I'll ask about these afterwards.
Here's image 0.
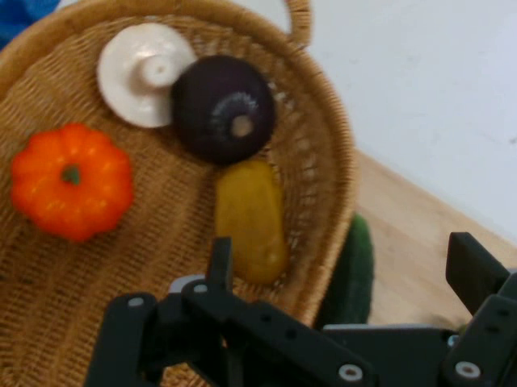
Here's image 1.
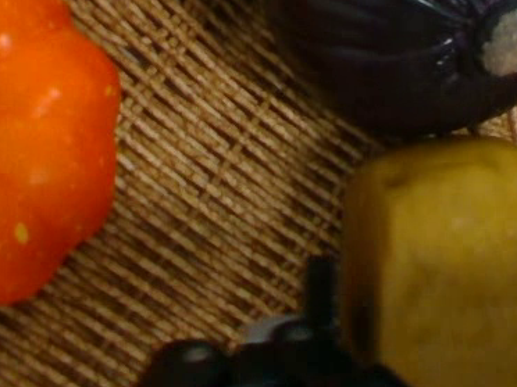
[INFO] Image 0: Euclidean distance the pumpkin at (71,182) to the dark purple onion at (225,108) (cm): 11.4
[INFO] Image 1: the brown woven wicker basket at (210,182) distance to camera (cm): 22.7
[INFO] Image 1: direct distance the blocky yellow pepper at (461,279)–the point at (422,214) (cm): 1.7
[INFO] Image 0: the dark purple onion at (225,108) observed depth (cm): 33.9
